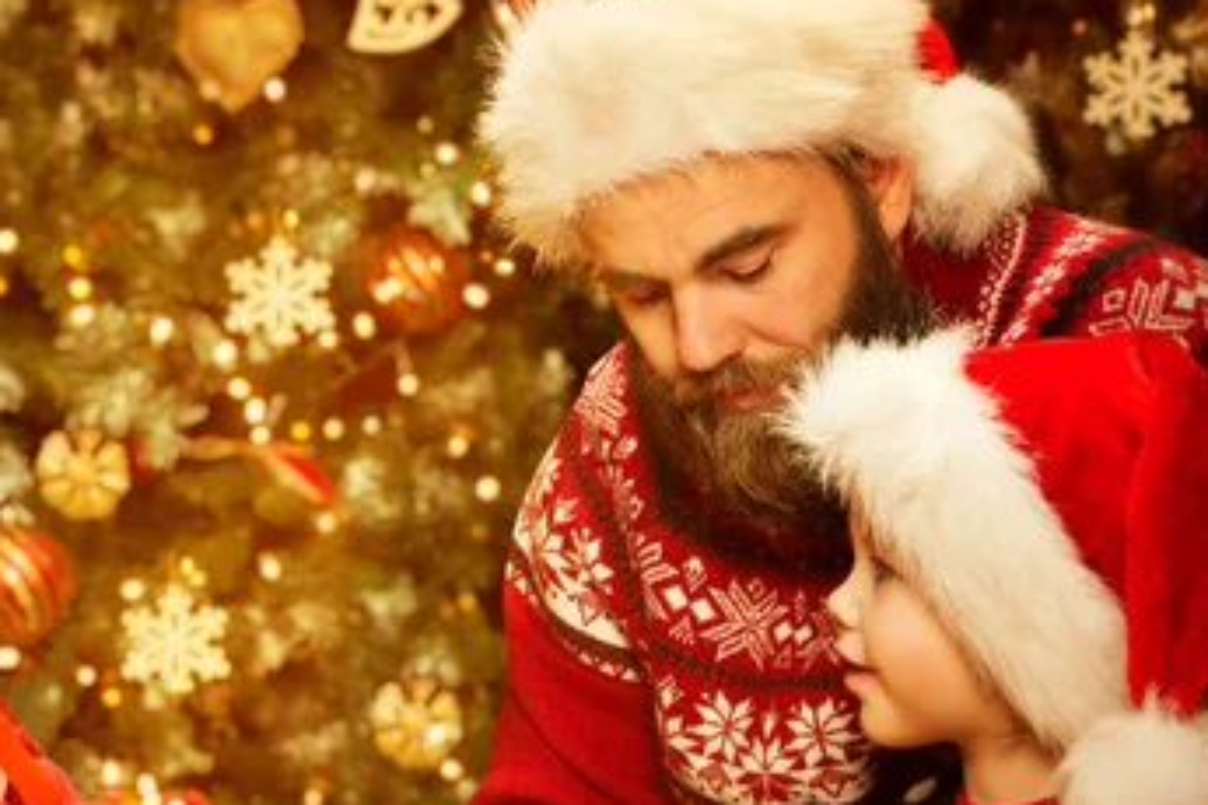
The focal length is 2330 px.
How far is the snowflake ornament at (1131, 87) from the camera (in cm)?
344.7
